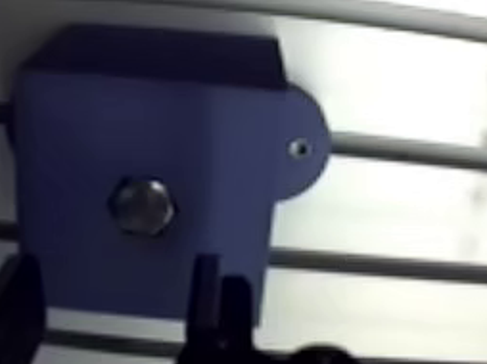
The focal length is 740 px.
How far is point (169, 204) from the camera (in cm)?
20.4
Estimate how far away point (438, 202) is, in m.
0.280
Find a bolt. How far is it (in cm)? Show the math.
Location: (140, 204)
Opposite edges: (110, 207), (175, 207)
Size in the image = 175 - 110 = 65 px
True size ≈ 1.8 cm
Distance = focal length * true size / size in the image = 740 * 1.8 / 65 = 20.5 cm
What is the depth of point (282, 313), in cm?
30.2
